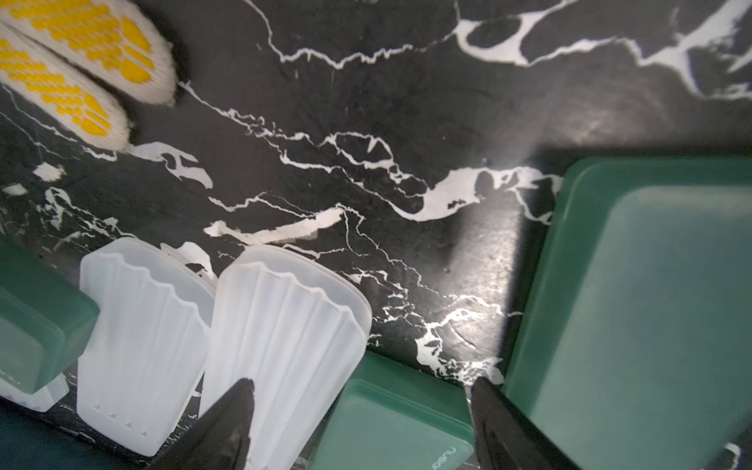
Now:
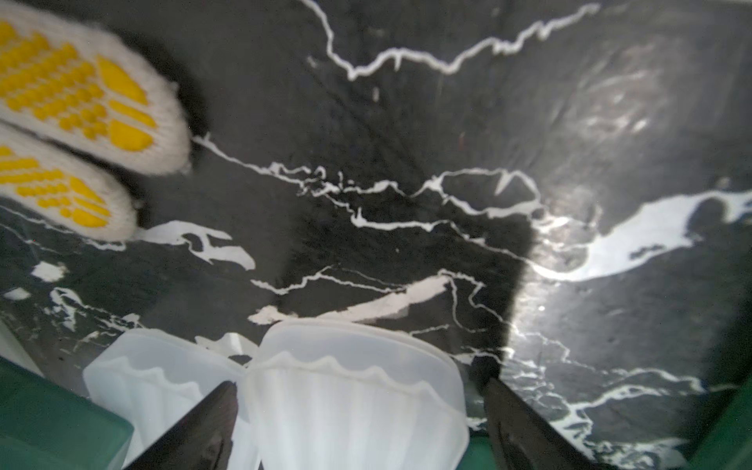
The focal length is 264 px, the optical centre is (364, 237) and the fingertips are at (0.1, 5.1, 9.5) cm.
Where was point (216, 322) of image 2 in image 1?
[178, 232]
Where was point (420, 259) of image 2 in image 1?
[324, 193]
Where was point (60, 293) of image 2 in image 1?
[53, 193]
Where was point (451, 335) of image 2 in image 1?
[346, 257]
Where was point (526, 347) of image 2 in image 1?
[394, 272]
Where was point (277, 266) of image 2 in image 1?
[228, 188]
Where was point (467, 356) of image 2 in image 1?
[357, 276]
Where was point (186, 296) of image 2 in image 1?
[157, 206]
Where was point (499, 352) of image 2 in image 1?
[378, 274]
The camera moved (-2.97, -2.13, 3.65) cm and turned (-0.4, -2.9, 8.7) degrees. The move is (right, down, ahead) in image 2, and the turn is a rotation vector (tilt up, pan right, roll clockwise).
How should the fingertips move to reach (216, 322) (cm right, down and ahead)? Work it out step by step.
In image 1: (178, 232)
Lens distortion: small, but non-square pixels can throw off triangulation
Estimated depth ~ 10.6 cm
Right of the camera ~ -5.9 cm
Down from the camera ~ 3.2 cm
Offset = (right, down, depth) - fingertips = (-5.9, 3.2, 10.6) - (0.1, 5.1, 9.5) = (-6.0, -1.9, 1.1) cm
Between the fingers? no
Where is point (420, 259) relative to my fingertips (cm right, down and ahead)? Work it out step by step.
In image 1: (324, 193)
Lens distortion: small
Corrected for the turn = (324, 193) rotated by (0.4, 2.9, -8.7) degrees = (331, 197)
Shift in x = 331 - 420 = -89 px
Pixels from centre = 331 - 364 = -33 px
Depth = (focal length * move right - pixels from centre * move ahead) / shift = (264 * (-2.97) - (-33) * 3.65) / (-89) = (-784.08 - (-120.45)) / (-89) = -663.63 / (-89) = 7.5 cm
Right of the camera = (x - centre x) * depth / focal length = (420 - 364) * 7.5 / 264 = 1.6 cm
Down from the camera = (y - centre y) * depth / focal length = (259 - 237) * 7.5 / 264 = 0.6 cm
Offset = (right, down, depth) - fingertips = (1.6, 0.6, 7.5) - (0.1, 5.1, 9.5) = (1.5, -4.5, -2.0) cm
Between the fingers? no
